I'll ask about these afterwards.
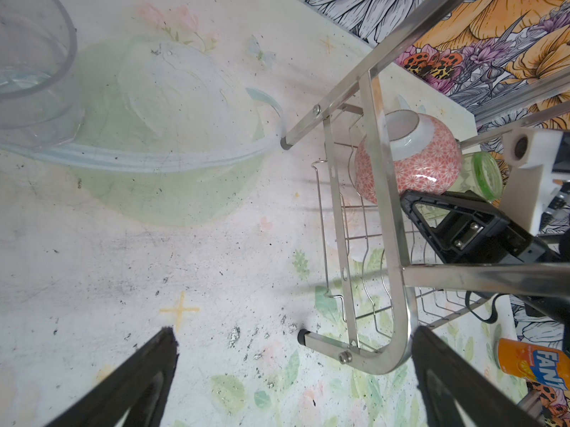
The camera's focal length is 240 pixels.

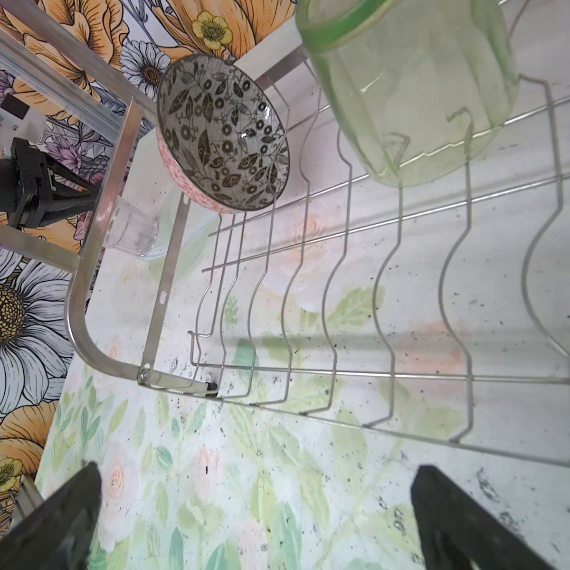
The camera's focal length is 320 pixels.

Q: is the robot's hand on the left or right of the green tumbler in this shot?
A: Left
